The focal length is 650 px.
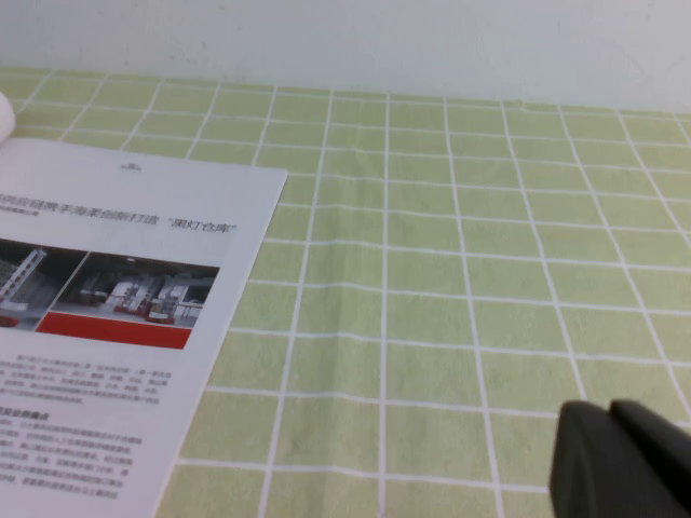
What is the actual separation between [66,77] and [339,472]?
0.444 meters

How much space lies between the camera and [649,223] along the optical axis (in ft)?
1.466

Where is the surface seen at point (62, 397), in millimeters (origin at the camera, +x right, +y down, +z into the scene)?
(-131, 58, 308)

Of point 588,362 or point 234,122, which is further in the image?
point 234,122

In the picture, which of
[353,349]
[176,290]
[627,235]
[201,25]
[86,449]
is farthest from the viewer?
[201,25]

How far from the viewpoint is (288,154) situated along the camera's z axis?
0.489m

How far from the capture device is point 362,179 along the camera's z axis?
0.469 metres

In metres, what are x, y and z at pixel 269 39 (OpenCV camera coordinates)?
(-0.062, -0.197, 0.553)

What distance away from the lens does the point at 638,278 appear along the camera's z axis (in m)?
0.402

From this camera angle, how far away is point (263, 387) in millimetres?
319

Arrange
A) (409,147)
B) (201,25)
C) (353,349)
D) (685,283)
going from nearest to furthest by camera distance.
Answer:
(353,349)
(685,283)
(409,147)
(201,25)

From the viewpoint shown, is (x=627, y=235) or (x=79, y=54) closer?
(x=627, y=235)

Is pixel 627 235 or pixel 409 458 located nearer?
pixel 409 458

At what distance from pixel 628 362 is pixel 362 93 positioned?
1.094ft

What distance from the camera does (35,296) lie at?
35.9 cm

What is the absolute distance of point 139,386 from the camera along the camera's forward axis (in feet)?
1.034

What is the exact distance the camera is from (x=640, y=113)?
57.2 centimetres

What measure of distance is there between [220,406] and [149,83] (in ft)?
1.171

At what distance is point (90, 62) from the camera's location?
575 mm

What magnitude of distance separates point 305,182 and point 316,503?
246 millimetres

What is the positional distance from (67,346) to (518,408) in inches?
8.90

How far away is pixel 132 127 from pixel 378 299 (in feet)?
0.847

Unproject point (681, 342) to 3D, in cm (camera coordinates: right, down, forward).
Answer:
(18.5, 3.8, 36.2)
